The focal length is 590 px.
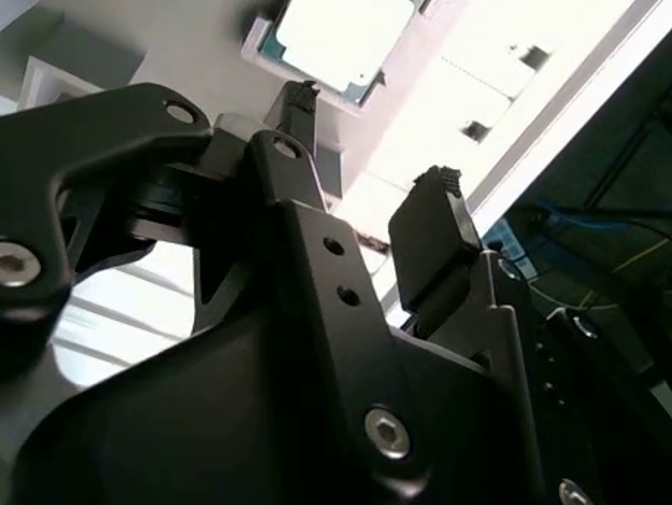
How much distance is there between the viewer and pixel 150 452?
0.061 meters

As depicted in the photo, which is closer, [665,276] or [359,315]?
[359,315]

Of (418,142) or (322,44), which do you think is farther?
(418,142)

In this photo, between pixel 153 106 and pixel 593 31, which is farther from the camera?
pixel 593 31

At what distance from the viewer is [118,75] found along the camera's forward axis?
0.726ft

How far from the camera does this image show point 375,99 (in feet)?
0.800

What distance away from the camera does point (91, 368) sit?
373mm

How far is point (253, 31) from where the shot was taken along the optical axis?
0.732ft

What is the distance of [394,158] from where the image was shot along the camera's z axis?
0.282 metres

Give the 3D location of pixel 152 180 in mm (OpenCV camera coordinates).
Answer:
(-34, -13, 108)

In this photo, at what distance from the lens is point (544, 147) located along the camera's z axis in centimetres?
28.0

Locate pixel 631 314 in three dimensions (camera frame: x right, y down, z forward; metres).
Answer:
(0.699, 0.146, 1.388)

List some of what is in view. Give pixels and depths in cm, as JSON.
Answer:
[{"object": "cpu", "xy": [347, 18], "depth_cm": 21.9}]

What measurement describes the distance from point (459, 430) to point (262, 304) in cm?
3.5

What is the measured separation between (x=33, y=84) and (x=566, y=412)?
7.98 inches

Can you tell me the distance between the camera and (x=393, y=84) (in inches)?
9.96

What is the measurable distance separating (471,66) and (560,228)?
1.152 metres

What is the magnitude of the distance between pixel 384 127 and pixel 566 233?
3.827 ft
